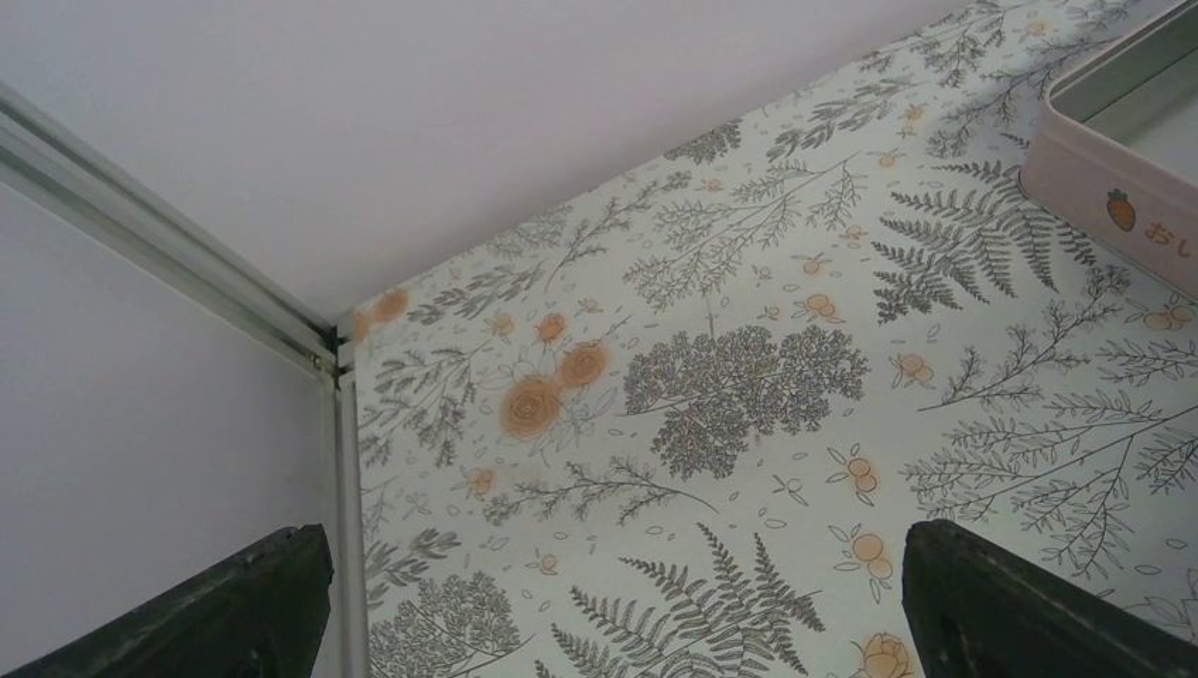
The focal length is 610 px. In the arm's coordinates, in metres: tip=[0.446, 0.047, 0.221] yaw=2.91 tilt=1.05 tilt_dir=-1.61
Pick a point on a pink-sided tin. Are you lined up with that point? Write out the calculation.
Pink-sided tin: at (1108, 175)
Where the gripper would land, going straight down: (774, 673)
Gap right in the picture ≈ 0.184 m
Gap up in the picture ≈ 0.191 m
Picture right, in the arm's axes = (cos(yaw), sin(yaw)) = (cos(2.91), sin(2.91)) = (-0.973, 0.230)
Picture up, in the arm's axes = (-sin(yaw), cos(yaw)) = (-0.230, -0.973)
Move = gap right * picture right + gap up * picture up = 0.184 * (-0.973, 0.230) + 0.191 * (-0.230, -0.973) = (-0.223, -0.144) m
Target = tip + move = (0.446, 0.047) + (-0.223, -0.144) = (0.223, -0.097) m
Length of the move = sqrt((-0.223)^2 + (-0.144)^2) = 0.265 m
Lined up (within 0.02 m)? 0.265 >= 0.02, so no
